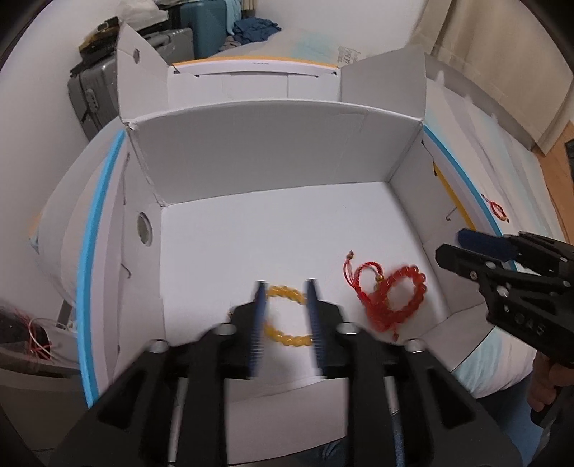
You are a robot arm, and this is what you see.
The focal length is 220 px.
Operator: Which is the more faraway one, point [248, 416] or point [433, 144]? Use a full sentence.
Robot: Of point [248, 416] and point [433, 144], the camera is farther from point [433, 144].
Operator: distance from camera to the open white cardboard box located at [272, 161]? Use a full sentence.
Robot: The distance from the camera to the open white cardboard box located at [272, 161] comes out to 23cm.
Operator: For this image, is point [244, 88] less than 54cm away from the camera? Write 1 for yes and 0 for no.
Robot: 1
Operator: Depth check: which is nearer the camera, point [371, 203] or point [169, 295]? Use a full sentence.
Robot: Between point [169, 295] and point [371, 203], the nearer to the camera turns out to be point [169, 295].
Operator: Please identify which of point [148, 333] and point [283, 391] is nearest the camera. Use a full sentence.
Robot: Between point [148, 333] and point [283, 391], the one closer to the camera is point [148, 333].
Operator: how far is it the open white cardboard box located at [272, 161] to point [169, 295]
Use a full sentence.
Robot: distance from the open white cardboard box located at [272, 161] to point [169, 295] is roughly 18cm
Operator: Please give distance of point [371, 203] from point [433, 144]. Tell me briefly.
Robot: Straight-line distance, point [371, 203] to point [433, 144]: 12cm.
